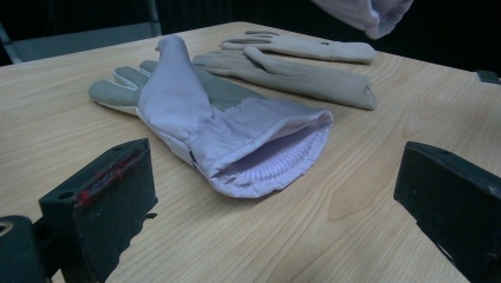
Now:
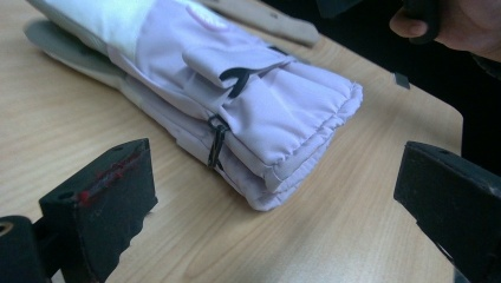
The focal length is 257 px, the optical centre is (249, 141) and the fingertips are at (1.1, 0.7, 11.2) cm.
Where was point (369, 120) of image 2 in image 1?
[452, 123]
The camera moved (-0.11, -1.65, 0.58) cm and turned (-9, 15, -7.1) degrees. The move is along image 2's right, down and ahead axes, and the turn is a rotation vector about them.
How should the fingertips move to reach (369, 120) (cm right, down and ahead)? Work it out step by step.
Same point in image 1: (452, 123)
Lens distortion: small
Without the rotation = (452, 123) rotated by (9, -15, 7.1) degrees = (365, 106)
Shift in y = 106 − 120 = -14 px
Pixels from centre = 106 − 141 = -35 px
Depth = (focal length × move down − pixels from centre × move ahead) / shift = (257 × (-1.65) − (-35) × 0.58) / (-14) = (-424.05 − (-20.3)) / (-14) = -403.75 / (-14) = 28.8 cm
Right of the camera = (x − centre x) × depth / focal length = (369 − 249) × 28.8 / 257 = 13.4 cm
Down from the camera = (y − centre y) × depth / focal length = (120 − 141) × 28.8 / 257 = -2.4 cm
From the fingertips = (right, down, depth) − fingertips = (13.4, -2.4, 28.8) − (1.1, 0.7, 11.2) = (12.3, -3.1, 17.6) cm
Between the fingers? no
